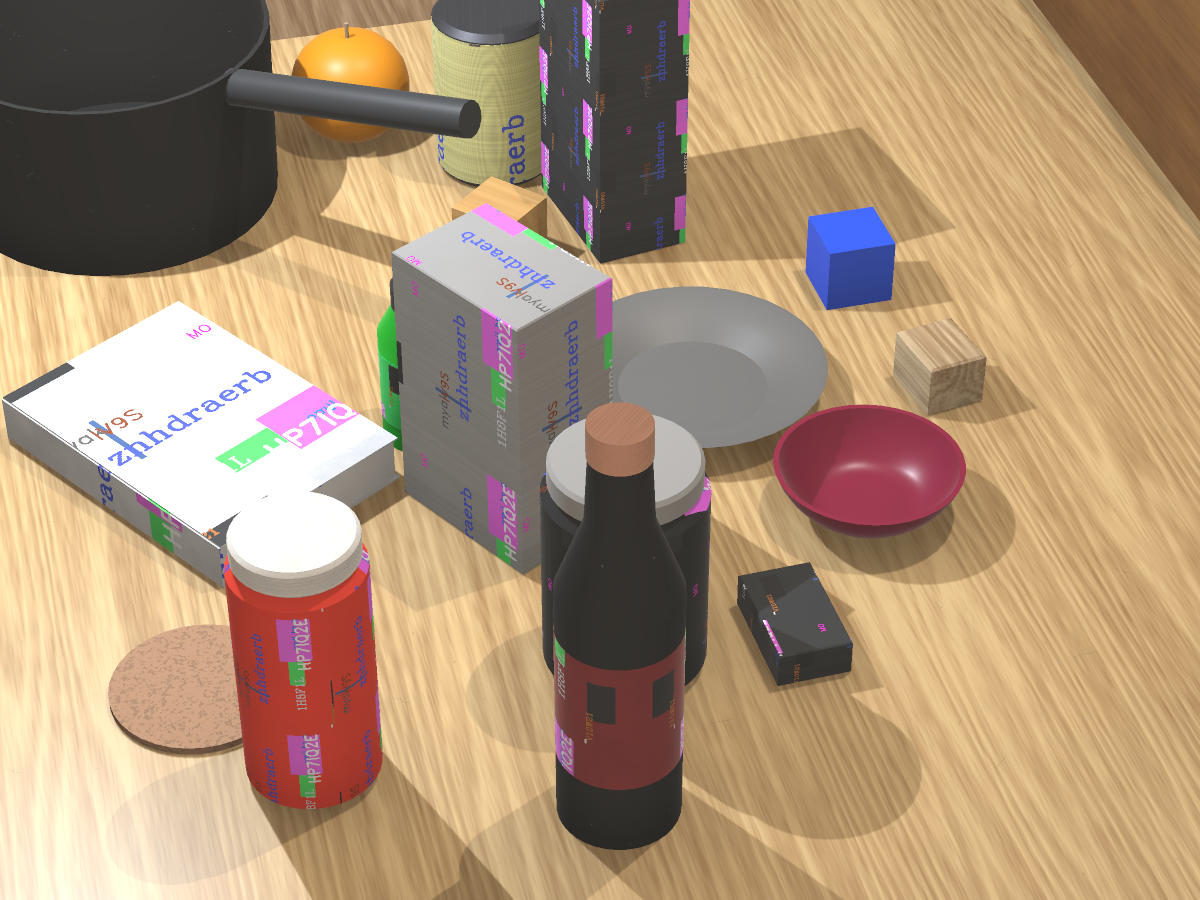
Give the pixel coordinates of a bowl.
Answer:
(869, 469)

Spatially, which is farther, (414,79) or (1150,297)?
(414,79)

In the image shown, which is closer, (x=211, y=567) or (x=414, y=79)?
(x=211, y=567)

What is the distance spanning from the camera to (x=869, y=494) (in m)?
1.540

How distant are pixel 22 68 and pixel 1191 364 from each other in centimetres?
75.0

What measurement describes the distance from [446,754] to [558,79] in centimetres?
48.4

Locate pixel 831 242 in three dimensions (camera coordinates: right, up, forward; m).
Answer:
(0.135, 0.121, 1.663)

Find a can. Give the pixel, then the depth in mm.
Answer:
(495,76), 1726 mm

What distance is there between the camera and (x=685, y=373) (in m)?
1.625

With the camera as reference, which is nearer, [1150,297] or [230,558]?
[230,558]

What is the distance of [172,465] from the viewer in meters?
1.523

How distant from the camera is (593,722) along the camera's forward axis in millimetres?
1293

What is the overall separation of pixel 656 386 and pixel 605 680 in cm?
36.9

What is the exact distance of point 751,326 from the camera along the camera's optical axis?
1.647 metres

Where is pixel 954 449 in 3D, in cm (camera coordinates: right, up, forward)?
(19.0, 0.0, 152.9)

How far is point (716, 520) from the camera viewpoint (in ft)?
5.018

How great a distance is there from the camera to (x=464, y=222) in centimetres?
146.9

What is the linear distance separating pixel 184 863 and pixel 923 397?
0.509 m

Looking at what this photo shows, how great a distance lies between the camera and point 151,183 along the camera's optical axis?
167.3 centimetres
